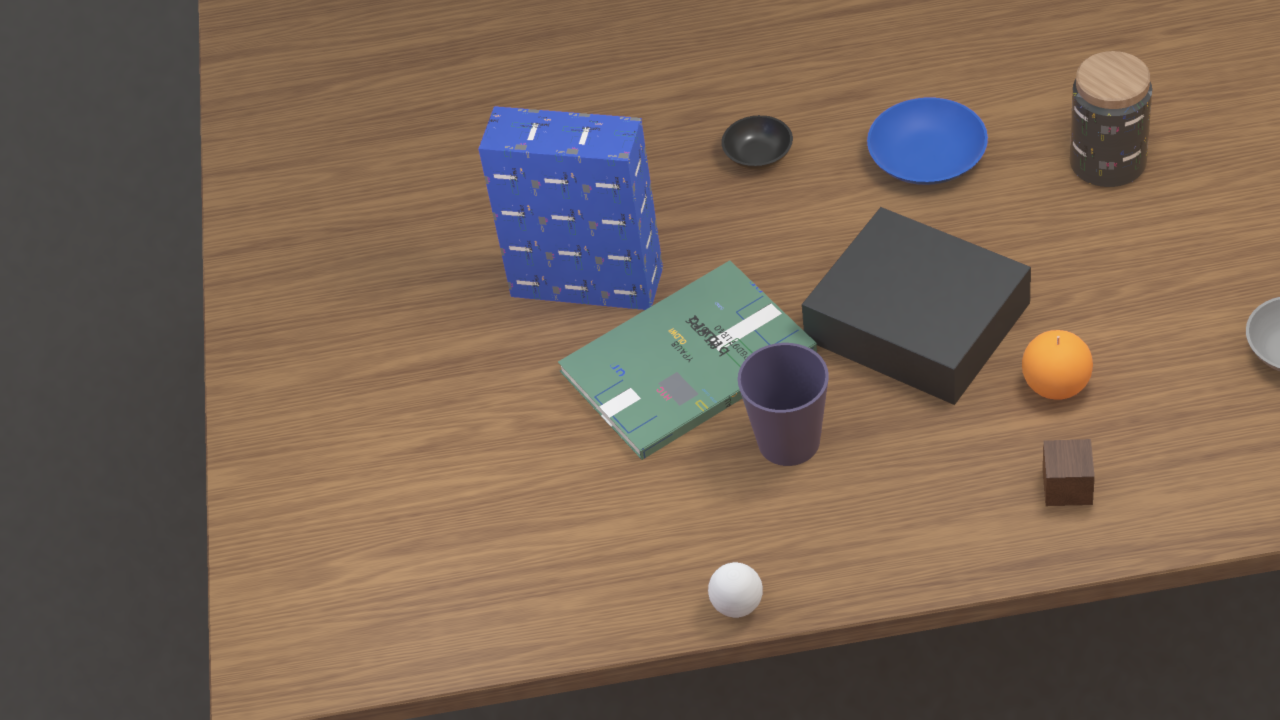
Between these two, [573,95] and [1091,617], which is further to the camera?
[1091,617]

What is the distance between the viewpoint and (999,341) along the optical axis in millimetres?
2402

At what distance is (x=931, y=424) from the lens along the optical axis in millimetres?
2350

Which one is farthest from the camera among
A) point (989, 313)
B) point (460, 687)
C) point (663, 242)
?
point (663, 242)

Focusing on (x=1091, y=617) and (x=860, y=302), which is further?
(x=1091, y=617)

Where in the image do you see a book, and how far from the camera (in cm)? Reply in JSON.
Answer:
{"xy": [679, 358], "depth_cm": 242.0}

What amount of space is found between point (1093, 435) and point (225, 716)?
0.86 meters

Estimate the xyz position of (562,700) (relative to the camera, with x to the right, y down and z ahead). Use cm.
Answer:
(-9.6, 42.1, 297.5)

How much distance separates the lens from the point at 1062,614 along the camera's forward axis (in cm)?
297.9

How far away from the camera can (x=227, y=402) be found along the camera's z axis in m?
2.47

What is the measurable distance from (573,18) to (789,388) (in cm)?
65.8

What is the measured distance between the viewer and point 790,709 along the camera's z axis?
2.93 metres

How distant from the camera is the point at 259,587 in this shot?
7.574 ft

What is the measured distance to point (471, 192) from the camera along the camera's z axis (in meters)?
2.63

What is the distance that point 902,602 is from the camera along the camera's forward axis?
2.22m

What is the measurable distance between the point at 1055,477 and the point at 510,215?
60.4 cm

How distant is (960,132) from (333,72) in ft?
2.39

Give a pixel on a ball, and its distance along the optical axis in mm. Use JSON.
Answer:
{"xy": [735, 590], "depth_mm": 2192}

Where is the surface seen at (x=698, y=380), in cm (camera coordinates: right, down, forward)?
(5.8, 2.0, 239.8)
